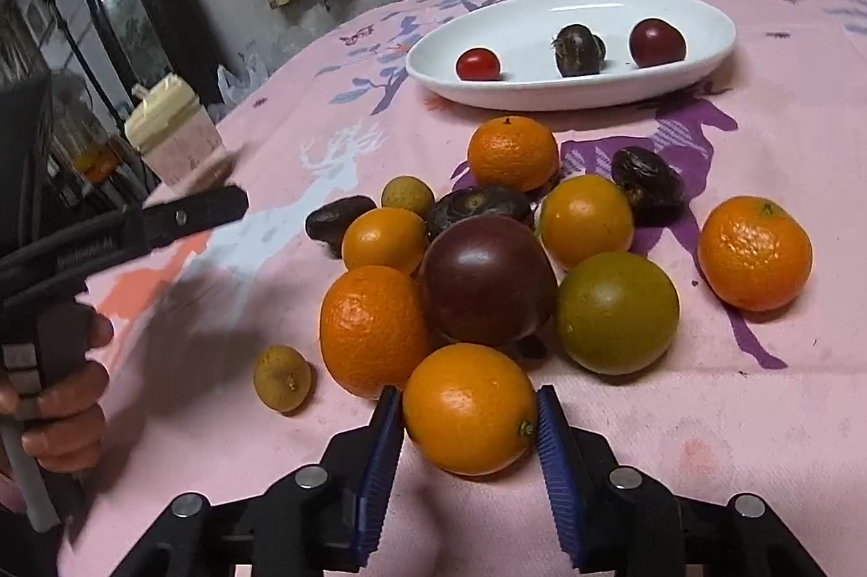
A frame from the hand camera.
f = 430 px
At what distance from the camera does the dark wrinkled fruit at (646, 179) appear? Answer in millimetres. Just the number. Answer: 152
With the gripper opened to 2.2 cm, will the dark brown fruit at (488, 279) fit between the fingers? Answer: No
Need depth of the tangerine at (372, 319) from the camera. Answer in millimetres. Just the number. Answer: 127
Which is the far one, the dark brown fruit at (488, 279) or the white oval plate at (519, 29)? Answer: white oval plate
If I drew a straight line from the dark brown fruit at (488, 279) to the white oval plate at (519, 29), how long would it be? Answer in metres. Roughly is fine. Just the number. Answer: 0.35
